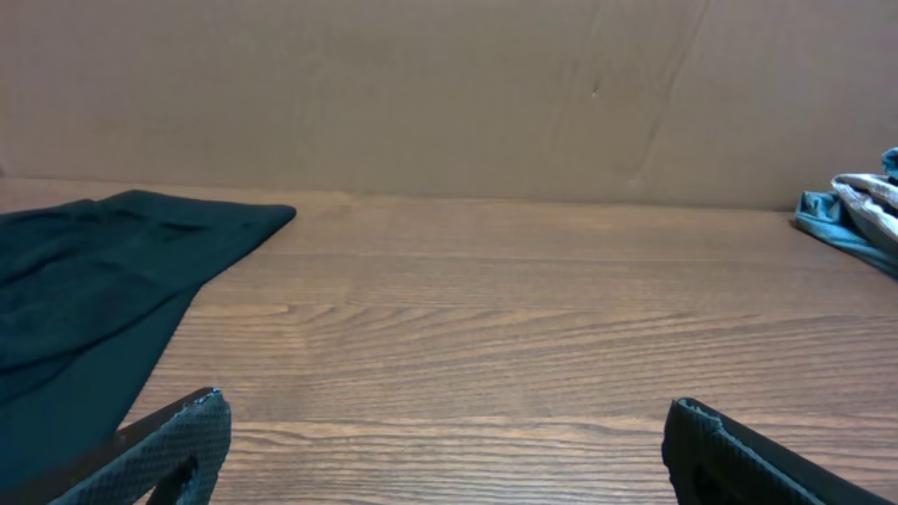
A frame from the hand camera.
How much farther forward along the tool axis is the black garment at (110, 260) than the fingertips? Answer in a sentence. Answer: The approach depth from the fingertips to the black garment at (110, 260) is about 288 mm.
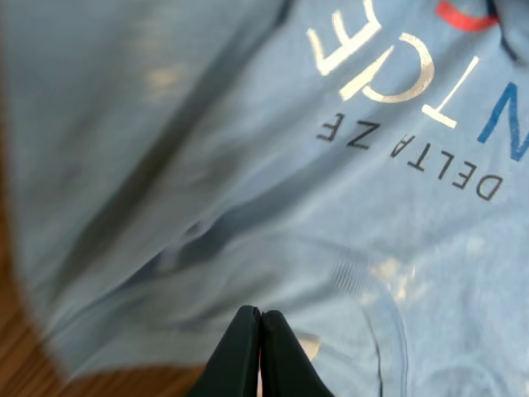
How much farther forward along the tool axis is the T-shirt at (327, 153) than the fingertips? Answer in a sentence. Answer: The approach depth from the fingertips to the T-shirt at (327, 153) is about 101 mm.
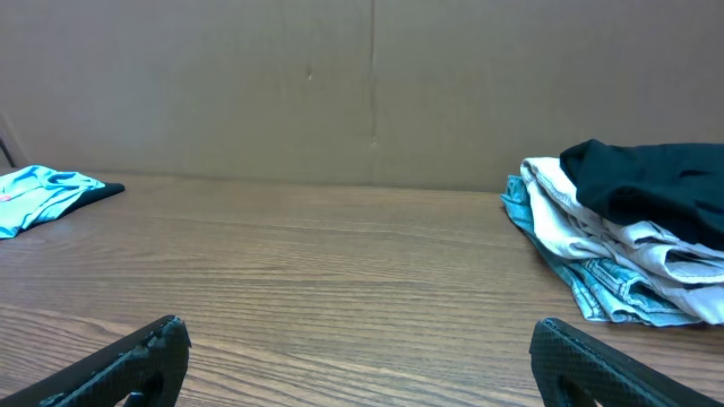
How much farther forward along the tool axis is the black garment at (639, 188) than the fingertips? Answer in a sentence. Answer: The approach depth from the fingertips to the black garment at (639, 188) is about 203 mm.
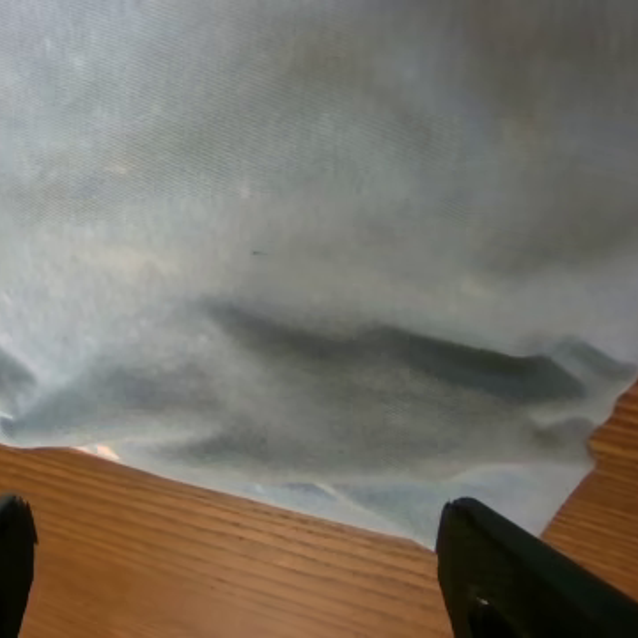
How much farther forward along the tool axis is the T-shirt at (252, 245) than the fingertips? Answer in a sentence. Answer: The approach depth from the fingertips to the T-shirt at (252, 245) is about 80 mm.
